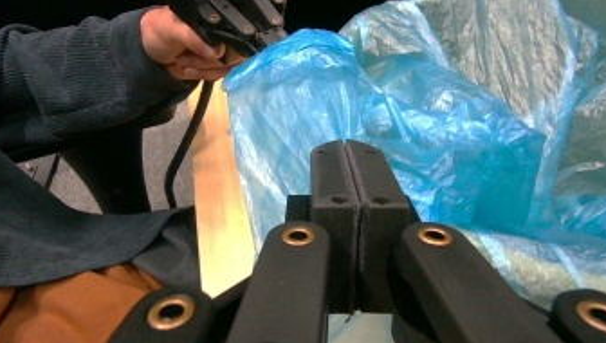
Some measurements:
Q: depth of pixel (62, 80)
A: The camera is 37.9 cm from pixel (62, 80).
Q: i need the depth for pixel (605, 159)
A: Close to 20.5 cm.
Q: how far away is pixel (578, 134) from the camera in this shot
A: Estimated at 21.2 cm.
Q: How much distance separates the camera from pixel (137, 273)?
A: 41.5 cm.
